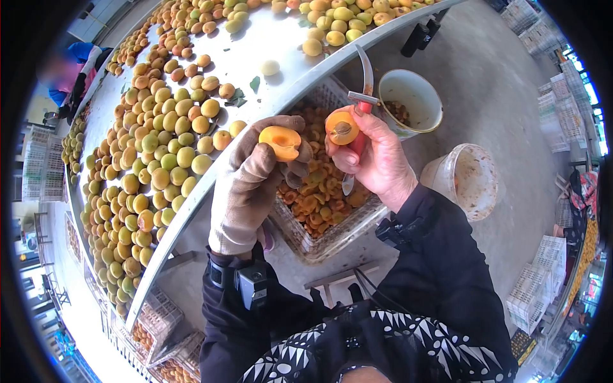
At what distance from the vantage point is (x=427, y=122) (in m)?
0.552

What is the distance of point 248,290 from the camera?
0.682ft

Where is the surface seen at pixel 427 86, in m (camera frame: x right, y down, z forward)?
(0.365, -0.376, 0.469)

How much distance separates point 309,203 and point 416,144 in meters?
0.495

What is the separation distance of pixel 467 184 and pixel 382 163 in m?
0.707

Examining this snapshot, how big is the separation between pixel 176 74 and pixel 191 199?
0.335 m

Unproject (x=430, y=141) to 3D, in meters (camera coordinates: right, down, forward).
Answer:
(0.495, -0.266, 0.701)

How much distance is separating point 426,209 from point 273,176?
0.201 m

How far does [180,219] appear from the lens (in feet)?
0.934

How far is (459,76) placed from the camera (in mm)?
700

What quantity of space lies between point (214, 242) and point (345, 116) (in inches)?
8.31

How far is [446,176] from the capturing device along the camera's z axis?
496 millimetres

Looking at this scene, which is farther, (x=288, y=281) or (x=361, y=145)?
(x=288, y=281)

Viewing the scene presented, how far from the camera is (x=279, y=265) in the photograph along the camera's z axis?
712mm

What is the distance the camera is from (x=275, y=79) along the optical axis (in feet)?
1.092

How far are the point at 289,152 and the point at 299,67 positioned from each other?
0.276 metres

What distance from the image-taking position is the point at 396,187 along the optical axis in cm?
23.5

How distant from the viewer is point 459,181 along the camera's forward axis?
0.675m

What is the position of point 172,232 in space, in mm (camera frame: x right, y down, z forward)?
(-255, 52, 286)
